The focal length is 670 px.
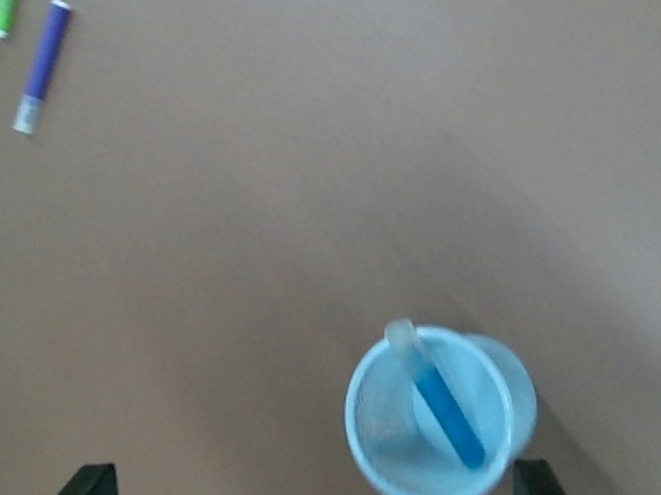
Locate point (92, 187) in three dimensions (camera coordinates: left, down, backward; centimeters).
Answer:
(21.1, -5.3, -60.2)

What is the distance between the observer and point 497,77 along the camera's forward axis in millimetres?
446

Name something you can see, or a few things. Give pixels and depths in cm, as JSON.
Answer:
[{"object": "blue marker", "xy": [447, 407], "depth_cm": 37.1}]

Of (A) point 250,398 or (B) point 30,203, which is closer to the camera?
(A) point 250,398

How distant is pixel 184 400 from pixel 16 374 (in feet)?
0.619

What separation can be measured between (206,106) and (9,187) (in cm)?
23.4

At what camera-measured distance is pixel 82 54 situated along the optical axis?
63.6 cm

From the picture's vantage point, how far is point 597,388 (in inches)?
15.36

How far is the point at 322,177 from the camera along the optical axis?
496mm

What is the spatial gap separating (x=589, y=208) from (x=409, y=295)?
0.129m

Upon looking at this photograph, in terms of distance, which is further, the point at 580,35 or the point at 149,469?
the point at 149,469

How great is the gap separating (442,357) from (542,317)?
72mm

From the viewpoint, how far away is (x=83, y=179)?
2.000ft

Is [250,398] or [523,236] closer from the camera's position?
[523,236]

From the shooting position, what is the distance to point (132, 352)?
553 mm

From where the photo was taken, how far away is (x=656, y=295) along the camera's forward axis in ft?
1.256

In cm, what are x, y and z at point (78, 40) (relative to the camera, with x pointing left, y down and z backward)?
(24.0, -19.7, -64.1)

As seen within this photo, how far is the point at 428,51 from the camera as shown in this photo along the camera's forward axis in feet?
1.551
